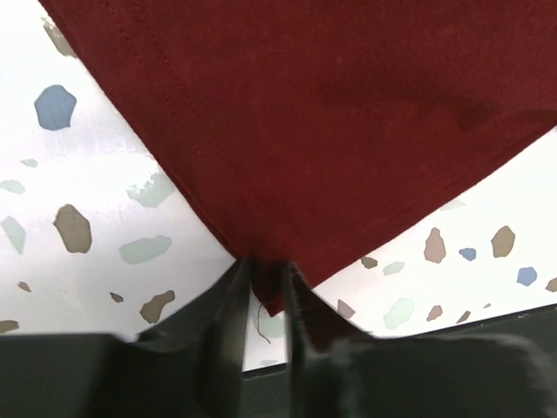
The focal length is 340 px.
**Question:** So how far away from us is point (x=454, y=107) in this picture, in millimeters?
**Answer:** Looks like 139 mm.

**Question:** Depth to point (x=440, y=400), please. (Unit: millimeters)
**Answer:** Point (x=440, y=400) sits about 30 mm away.

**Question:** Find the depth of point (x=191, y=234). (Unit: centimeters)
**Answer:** I'd say 14.1 cm.

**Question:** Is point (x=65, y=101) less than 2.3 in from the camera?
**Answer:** No

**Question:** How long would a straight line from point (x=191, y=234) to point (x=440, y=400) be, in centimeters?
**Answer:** 12.3 cm

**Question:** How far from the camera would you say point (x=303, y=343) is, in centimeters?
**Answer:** 6.7 cm or so.

